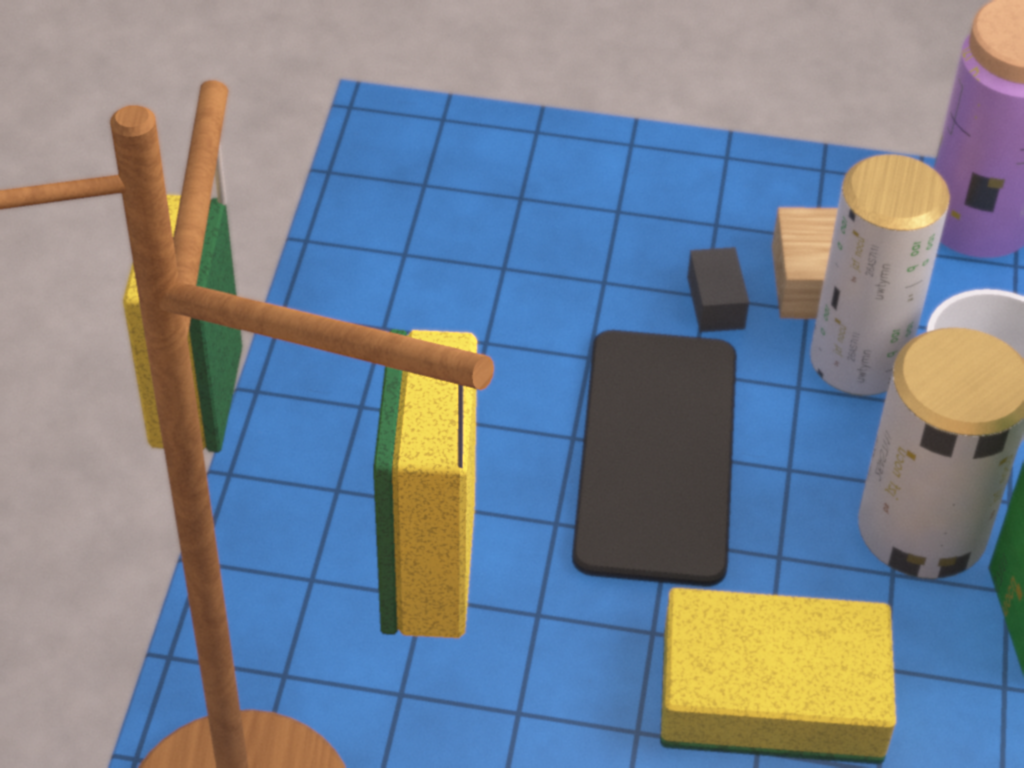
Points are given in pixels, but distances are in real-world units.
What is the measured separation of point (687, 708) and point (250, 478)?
0.27 m

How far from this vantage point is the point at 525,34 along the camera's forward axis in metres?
2.70

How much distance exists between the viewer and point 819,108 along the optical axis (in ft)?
8.61

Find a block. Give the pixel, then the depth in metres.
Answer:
(717, 289), 1.164 metres

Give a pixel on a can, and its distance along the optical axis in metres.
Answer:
[943, 452], 0.990 metres

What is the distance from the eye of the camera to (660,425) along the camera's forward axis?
3.672 ft

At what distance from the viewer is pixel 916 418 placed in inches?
38.81

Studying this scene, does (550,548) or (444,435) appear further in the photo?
(550,548)

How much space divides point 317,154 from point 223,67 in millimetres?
1436

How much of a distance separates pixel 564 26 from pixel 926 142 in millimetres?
481

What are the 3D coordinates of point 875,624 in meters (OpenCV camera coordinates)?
(0.171, 0.113, 1.007)

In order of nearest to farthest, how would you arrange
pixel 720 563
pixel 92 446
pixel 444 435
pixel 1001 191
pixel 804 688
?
pixel 444 435, pixel 804 688, pixel 720 563, pixel 1001 191, pixel 92 446

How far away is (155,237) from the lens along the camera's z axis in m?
0.68

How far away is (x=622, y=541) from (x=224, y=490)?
0.675ft

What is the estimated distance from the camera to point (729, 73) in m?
2.66

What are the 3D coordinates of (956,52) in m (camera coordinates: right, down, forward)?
(0.561, -0.418, 2.697)

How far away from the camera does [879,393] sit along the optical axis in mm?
1142

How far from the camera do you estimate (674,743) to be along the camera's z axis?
39.31 inches

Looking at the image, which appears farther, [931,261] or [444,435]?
[931,261]
